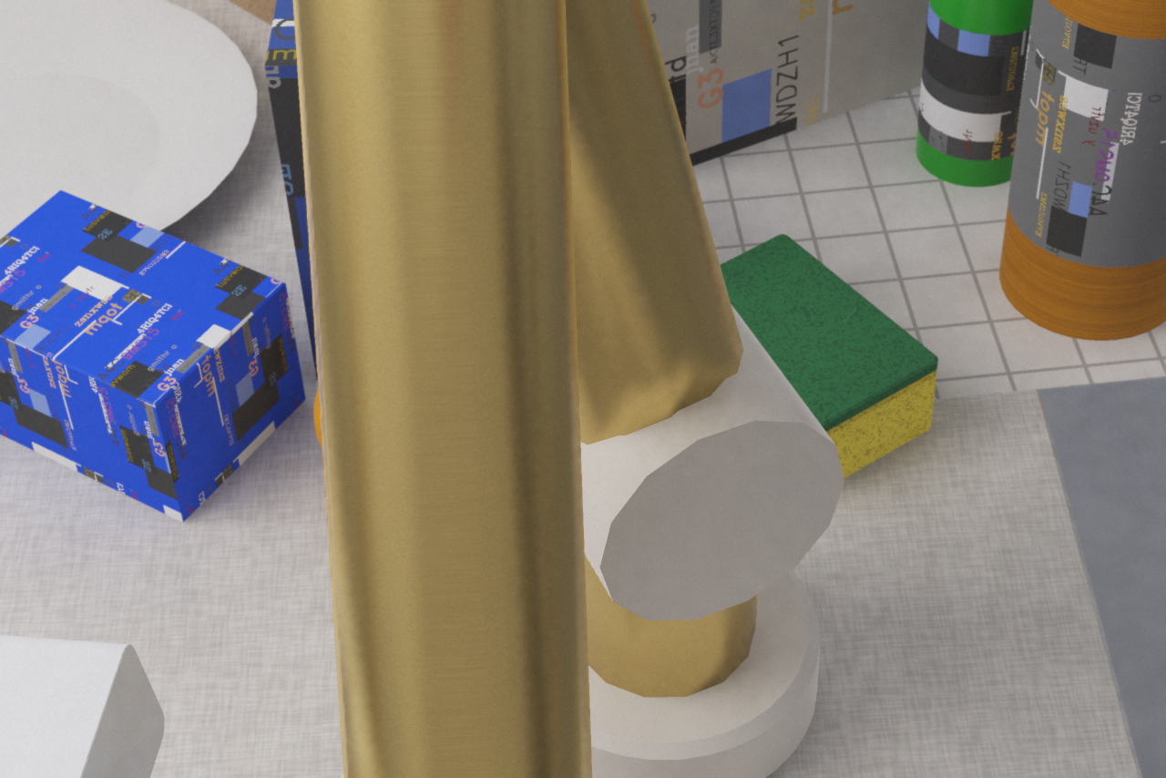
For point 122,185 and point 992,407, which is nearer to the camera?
point 992,407

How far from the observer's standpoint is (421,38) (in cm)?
48.5

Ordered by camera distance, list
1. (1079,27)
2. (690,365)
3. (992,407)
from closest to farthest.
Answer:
(690,365), (1079,27), (992,407)

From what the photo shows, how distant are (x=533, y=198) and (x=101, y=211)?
1.396 feet

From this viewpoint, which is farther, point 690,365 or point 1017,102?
point 1017,102

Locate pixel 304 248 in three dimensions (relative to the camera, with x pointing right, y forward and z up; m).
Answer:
(-0.108, 0.855, 0.055)

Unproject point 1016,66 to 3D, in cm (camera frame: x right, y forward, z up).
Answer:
(18.4, 93.6, 13.7)

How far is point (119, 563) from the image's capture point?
2.748ft

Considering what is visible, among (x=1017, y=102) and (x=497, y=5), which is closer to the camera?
(x=497, y=5)

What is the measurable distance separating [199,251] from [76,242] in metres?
0.05

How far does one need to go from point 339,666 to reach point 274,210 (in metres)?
0.47

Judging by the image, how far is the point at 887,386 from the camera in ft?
2.74

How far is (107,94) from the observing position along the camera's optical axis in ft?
3.43

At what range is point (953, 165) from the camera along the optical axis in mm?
975

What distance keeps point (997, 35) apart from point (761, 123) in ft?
0.40

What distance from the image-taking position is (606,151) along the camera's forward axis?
0.57 m

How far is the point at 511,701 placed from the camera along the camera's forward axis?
527 mm

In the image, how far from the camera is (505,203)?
498 millimetres

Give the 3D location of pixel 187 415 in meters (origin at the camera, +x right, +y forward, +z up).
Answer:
(-0.148, 0.827, -0.010)

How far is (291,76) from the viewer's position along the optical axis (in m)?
0.80

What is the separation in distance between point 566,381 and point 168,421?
1.087 feet

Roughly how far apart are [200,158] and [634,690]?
14.80 inches

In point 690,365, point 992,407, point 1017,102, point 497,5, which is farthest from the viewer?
point 1017,102
